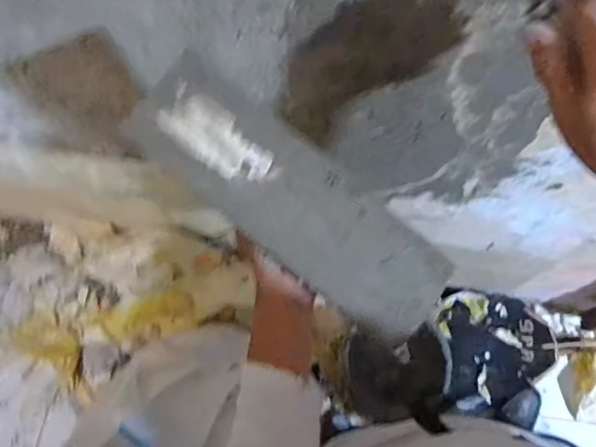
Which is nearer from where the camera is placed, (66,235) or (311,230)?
(311,230)

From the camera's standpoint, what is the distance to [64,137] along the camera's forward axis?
998 mm

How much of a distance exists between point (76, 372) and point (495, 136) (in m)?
1.282

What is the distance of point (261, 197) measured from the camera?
0.461 meters

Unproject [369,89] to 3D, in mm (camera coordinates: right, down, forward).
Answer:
(90, -168, 629)

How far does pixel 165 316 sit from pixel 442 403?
76.7 centimetres

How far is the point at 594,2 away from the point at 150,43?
1.670 ft

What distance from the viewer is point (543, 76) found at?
36.2 cm

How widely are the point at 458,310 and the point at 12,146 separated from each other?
1.148 m

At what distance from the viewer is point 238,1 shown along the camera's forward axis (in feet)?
1.800

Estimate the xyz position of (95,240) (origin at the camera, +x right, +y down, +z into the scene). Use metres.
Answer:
(-0.570, 0.047, 1.456)

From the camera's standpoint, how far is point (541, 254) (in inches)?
41.10

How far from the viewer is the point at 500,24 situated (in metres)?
0.490

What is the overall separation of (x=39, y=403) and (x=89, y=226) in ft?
1.625

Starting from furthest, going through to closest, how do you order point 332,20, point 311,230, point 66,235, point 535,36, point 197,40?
point 66,235
point 197,40
point 332,20
point 311,230
point 535,36

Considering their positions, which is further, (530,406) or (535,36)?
(530,406)

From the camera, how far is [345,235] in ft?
1.480

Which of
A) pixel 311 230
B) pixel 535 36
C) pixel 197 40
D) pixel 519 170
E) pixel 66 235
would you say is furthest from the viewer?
pixel 66 235

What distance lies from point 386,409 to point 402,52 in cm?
103.0

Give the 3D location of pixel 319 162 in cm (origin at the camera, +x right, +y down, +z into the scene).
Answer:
(2.0, -5.5, 45.9)

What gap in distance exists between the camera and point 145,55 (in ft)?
2.221

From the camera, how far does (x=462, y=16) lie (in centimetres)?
49.4
